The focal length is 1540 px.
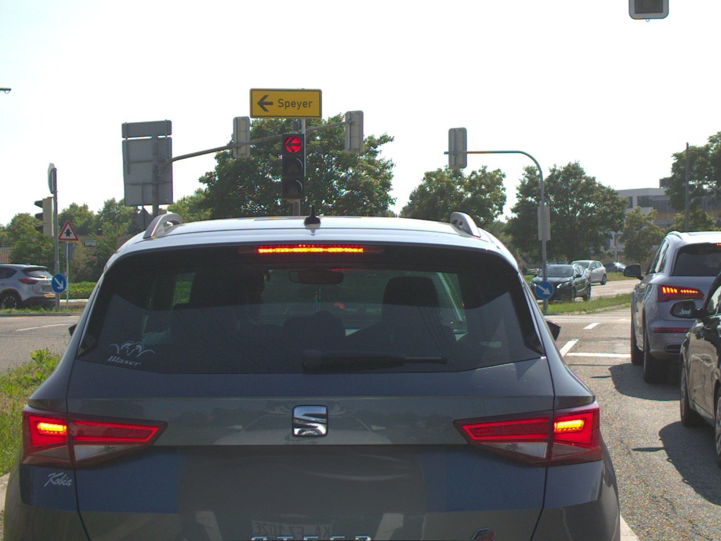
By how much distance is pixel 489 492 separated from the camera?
4.07m

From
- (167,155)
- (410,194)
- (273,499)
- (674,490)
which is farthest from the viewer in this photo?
(410,194)

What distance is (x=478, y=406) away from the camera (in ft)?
13.2

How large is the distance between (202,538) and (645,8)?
22.1m

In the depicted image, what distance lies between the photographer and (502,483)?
4.05m

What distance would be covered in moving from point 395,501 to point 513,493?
0.32 metres

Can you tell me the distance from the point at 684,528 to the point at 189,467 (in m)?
4.89

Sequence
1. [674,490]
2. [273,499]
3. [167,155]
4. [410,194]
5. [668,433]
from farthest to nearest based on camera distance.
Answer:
[410,194]
[167,155]
[668,433]
[674,490]
[273,499]

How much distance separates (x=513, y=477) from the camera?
4056mm

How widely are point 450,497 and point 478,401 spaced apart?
0.26 metres

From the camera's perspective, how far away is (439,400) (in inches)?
158

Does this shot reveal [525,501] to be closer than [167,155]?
Yes

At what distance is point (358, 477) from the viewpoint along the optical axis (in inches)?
159

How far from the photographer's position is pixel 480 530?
3.99 metres

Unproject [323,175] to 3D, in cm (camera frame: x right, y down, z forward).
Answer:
(-167, -427, 7013)

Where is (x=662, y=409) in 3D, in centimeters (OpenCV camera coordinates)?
(278, 127, 1426)

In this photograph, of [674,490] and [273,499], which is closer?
[273,499]

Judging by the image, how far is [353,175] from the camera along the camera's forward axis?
68.0m

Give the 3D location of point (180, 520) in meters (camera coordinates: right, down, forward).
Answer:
(-0.46, 0.64, 3.98)

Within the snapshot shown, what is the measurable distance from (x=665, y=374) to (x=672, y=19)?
998cm

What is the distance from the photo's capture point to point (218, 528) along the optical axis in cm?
398

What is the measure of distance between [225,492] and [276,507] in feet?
0.57
